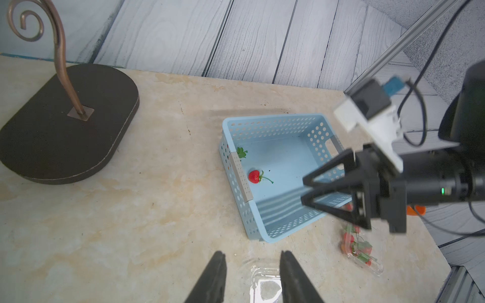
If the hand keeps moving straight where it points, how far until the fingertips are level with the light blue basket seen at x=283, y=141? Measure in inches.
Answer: About 14 inches.
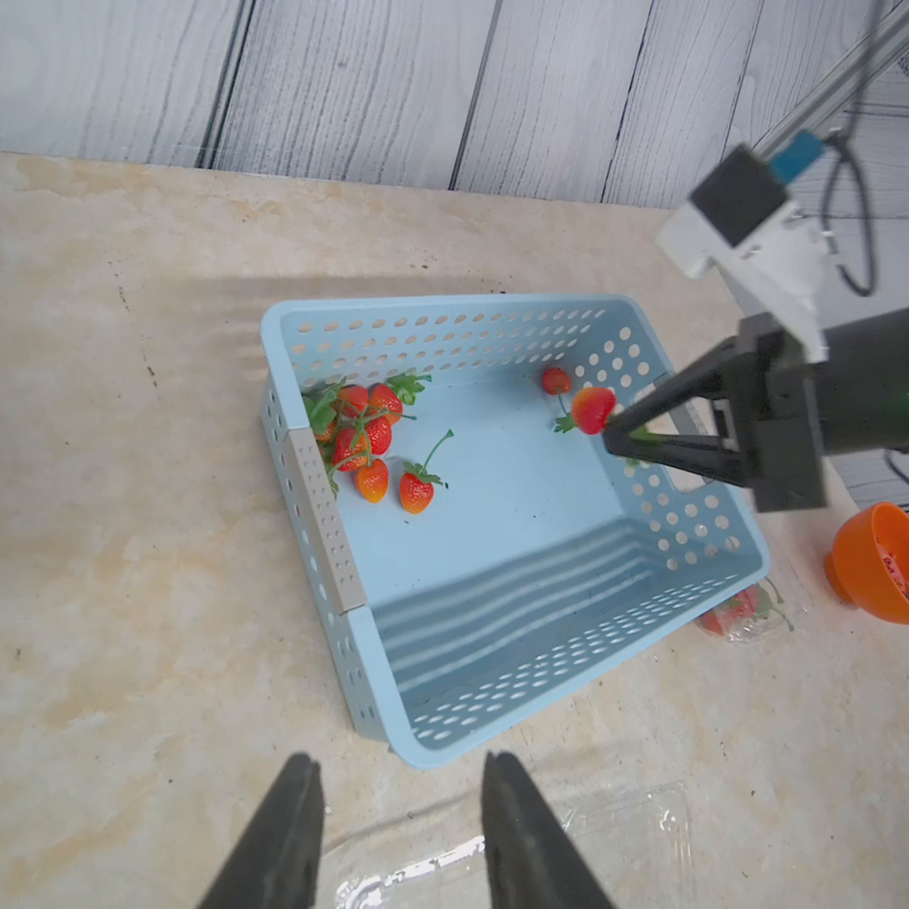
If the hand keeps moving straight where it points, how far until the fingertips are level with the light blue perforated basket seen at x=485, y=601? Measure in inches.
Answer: About 8 inches.
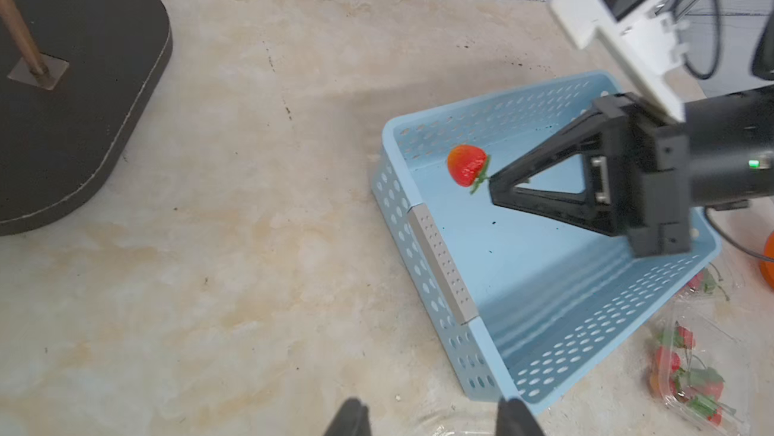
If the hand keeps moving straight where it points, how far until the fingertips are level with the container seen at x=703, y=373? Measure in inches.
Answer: About 8 inches.
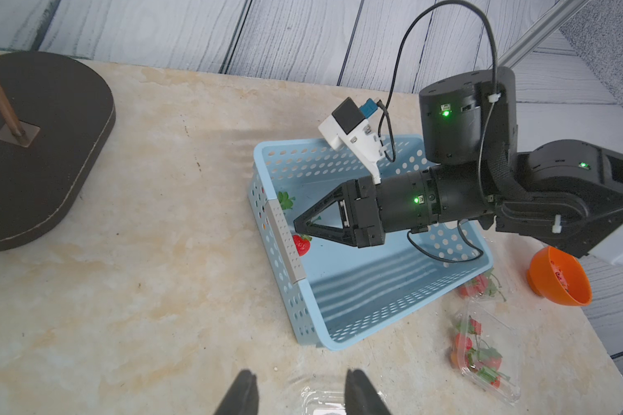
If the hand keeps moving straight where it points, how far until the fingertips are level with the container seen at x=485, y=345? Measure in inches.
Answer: About 9 inches.
